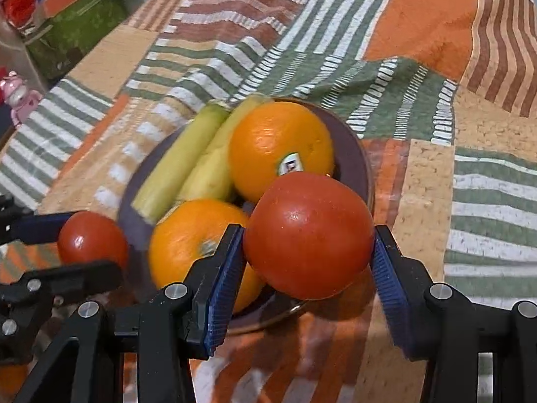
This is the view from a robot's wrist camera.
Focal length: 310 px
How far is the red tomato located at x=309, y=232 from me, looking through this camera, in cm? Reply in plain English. Measured from the camera, the red tomato located at x=309, y=232 is 9.3 cm away.
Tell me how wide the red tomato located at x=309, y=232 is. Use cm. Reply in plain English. The width across the red tomato located at x=309, y=232 works out to 4.3 cm.
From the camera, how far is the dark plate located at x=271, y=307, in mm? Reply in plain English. In camera coordinates, the dark plate located at x=271, y=307 has a depth of 148 mm.
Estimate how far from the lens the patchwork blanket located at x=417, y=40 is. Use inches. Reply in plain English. In camera coordinates, the patchwork blanket located at x=417, y=40 has a depth of 11.3 in.
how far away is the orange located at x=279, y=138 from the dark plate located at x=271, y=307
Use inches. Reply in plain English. The distance from the dark plate located at x=271, y=307 to the orange located at x=279, y=138 is 3.6 in.
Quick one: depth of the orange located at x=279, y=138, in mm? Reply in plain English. The estimated depth of the orange located at x=279, y=138 from the camera is 165 mm.
